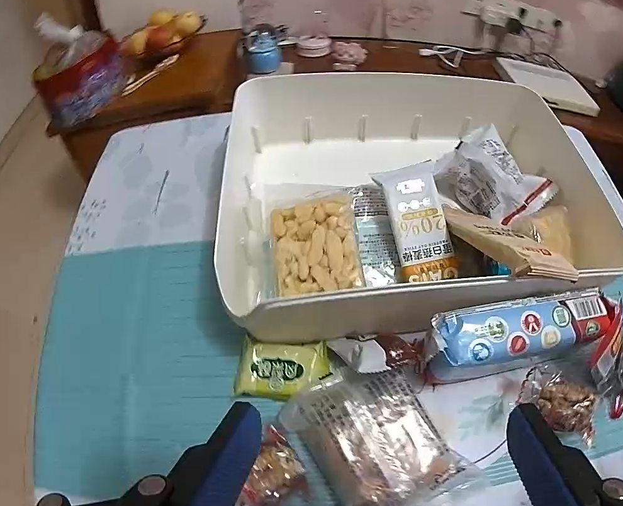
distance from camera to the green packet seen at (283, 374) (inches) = 10.5
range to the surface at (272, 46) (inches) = 40.1
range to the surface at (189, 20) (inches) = 35.4
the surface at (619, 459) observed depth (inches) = 8.5
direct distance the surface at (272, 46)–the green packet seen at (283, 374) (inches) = 40.3
